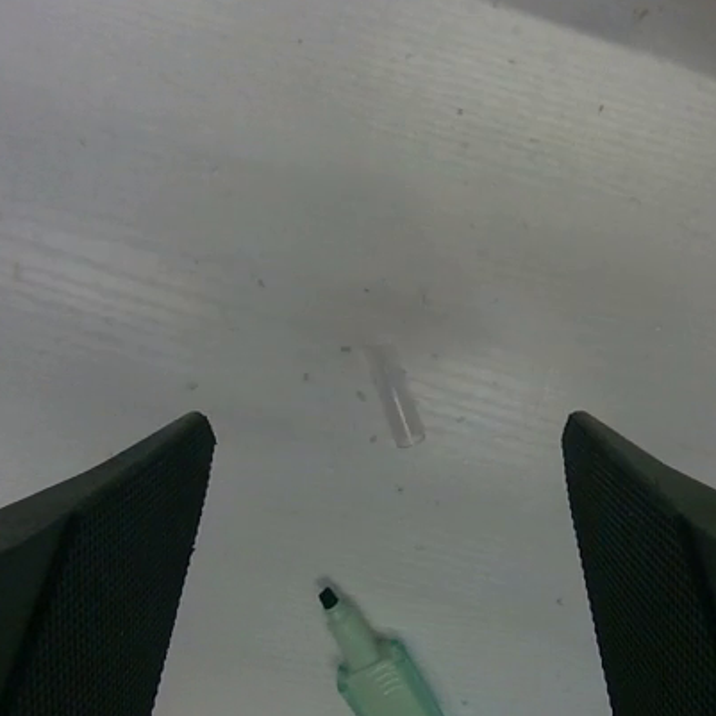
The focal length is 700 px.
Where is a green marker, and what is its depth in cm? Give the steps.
Pixel: (391, 702)
Endpoints: (348, 704), (415, 663)
Apparent span = √((415 - 348)² + (704 - 663)²) = 79 px
Actual span ≈ 2.8 cm
Distance = focal length · actual span / apparent span = 700 · 2.8 / 79 = 24.8 cm
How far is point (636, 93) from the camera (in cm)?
20.8
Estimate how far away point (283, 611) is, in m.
0.244
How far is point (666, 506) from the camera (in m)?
0.098
